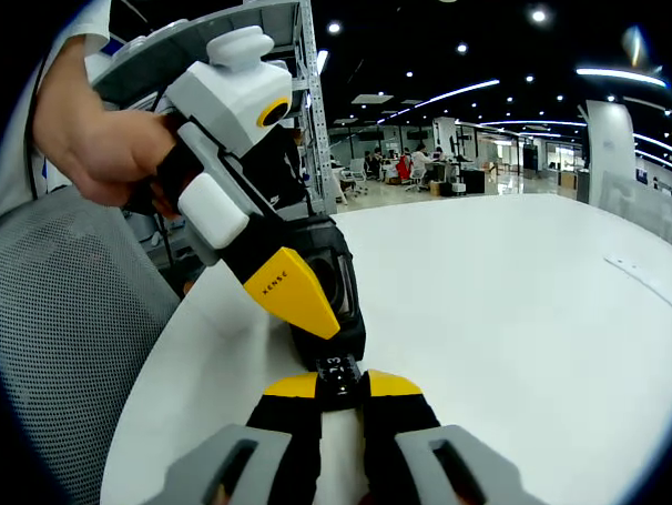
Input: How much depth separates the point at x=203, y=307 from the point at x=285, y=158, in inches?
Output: Just about 29.8 inches.
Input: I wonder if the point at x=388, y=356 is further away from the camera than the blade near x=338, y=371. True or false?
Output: True
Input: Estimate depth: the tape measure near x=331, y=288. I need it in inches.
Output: Its depth is about 5.0 inches.
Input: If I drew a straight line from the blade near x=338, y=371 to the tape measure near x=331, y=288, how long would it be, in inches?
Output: I get 1.8 inches.
